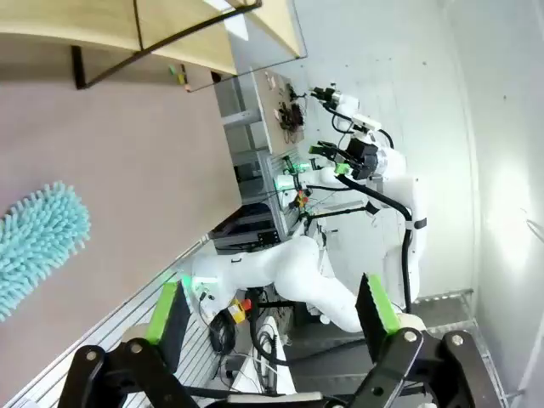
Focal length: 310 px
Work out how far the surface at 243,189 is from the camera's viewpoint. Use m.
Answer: Approximately 2.65m.
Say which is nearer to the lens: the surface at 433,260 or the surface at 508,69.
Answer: The surface at 508,69.
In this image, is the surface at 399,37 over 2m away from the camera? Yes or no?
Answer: Yes.
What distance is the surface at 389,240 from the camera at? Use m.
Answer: Approximately 3.43m.
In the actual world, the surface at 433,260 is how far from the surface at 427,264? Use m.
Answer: Approximately 0.11m.
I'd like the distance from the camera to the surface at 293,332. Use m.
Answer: Approximately 3.81m.
